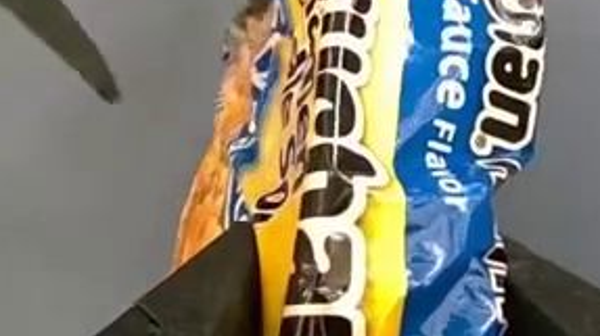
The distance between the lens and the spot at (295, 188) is nine centimetres.
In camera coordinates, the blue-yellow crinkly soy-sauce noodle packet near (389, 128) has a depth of eight centimetres.
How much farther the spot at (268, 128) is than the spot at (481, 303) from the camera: three centimetres.
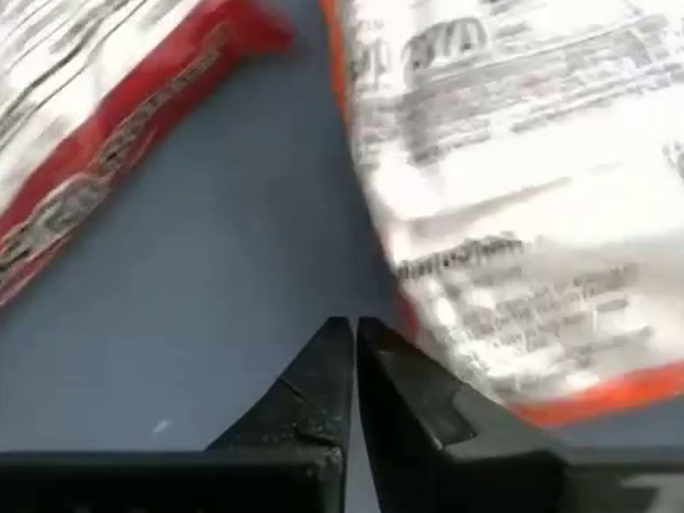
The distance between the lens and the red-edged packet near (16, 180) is nine centimetres.
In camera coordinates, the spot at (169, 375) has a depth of twelve centimetres.
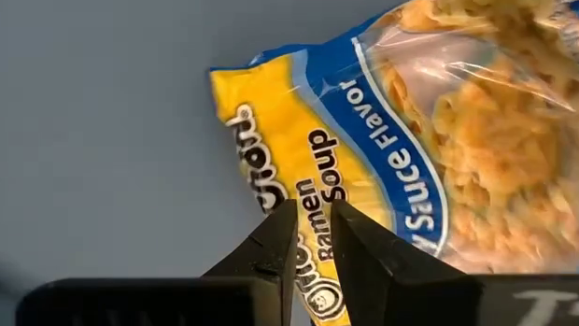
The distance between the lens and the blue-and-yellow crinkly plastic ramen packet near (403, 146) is eleven centimetres.
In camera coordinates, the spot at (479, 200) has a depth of twelve centimetres.
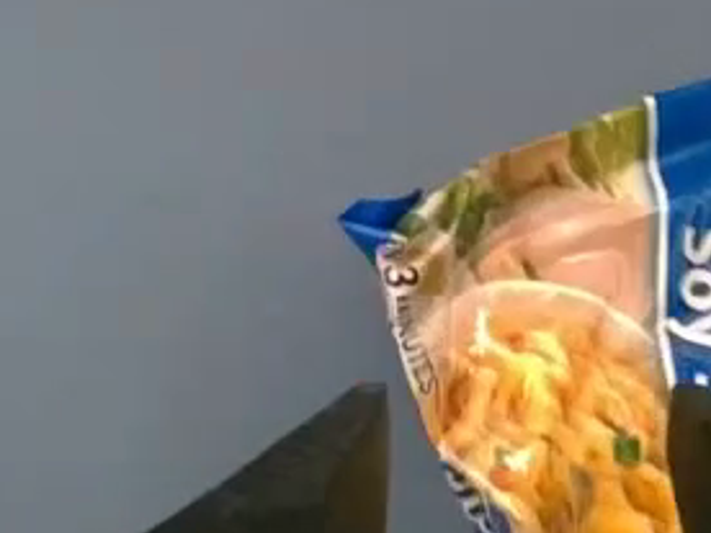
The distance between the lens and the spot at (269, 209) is seventeen centimetres.
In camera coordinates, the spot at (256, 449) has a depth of seventeen centimetres.
